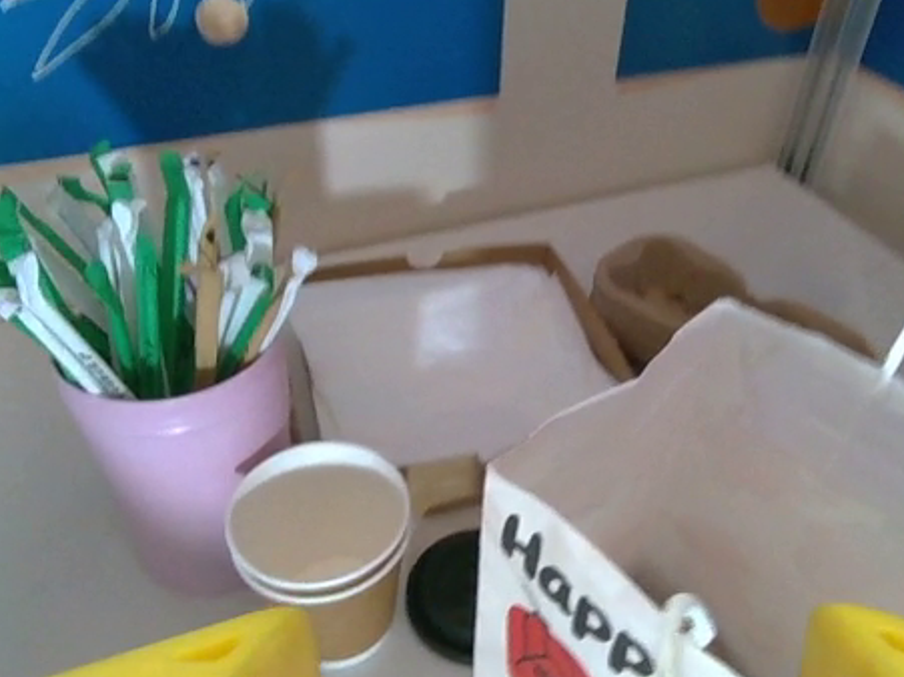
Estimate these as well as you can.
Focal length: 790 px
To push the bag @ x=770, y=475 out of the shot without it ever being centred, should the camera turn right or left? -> left
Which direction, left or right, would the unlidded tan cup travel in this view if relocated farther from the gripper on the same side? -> left
